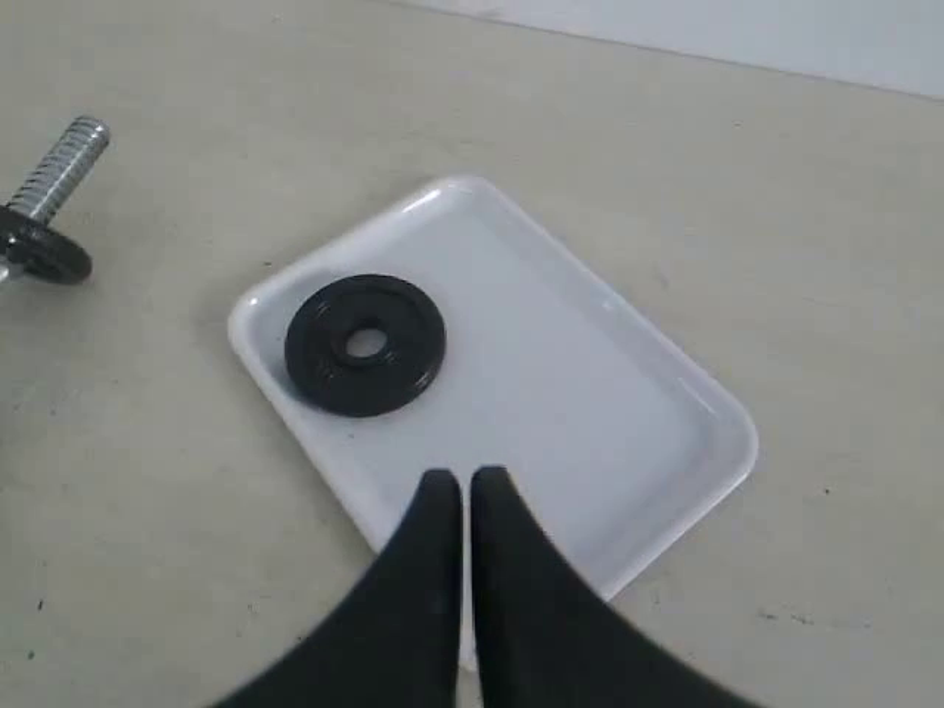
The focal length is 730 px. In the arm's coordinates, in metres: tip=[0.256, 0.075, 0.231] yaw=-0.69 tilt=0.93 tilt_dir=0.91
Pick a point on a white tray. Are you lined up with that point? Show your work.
White tray: at (562, 390)
Where the gripper would land if lowered straight down: (481, 690)
Offset right in the picture ≈ 0.046 m
Offset up in the picture ≈ 0.148 m
Picture right, in the arm's axes = (cos(yaw), sin(yaw)) = (cos(-0.69), sin(-0.69)) = (0.771, -0.637)
Picture up, in the arm's axes = (-sin(yaw), cos(yaw)) = (0.637, 0.771)
Move = offset right × picture right + offset up × picture up = 0.046 × (0.771, -0.637) + 0.148 × (0.637, 0.771) = (0.130, 0.085) m
Target = tip + move = (0.256, 0.075) + (0.130, 0.085) = (0.386, 0.160) m
Length of the move = √(0.130² + 0.085²) = 0.155 m
Lined up (within 0.02 m)? 0.155 ≥ 0.02, so no
